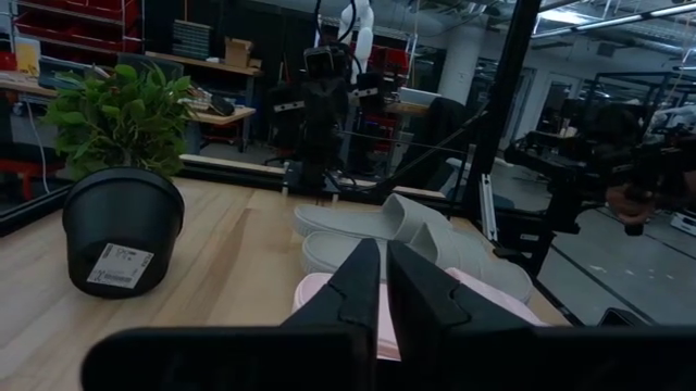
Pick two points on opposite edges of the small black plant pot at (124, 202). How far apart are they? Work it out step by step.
True size ≈ 13.9 cm
Edge pixels: (123, 167), (123, 298)
Size in pixels = 298 - 167 = 131 px
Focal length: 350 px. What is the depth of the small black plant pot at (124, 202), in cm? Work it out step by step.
Depth = focal length · true size / size in pixels = 350 · 13.9 / 131 = 37.1 cm
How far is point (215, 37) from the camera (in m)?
4.687
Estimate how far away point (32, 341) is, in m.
0.295
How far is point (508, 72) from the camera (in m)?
0.711
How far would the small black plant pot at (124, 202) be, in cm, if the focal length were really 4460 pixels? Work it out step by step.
Depth = focal length · true size / size in pixels = 4460 · 13.9 / 131 = 473.2 cm
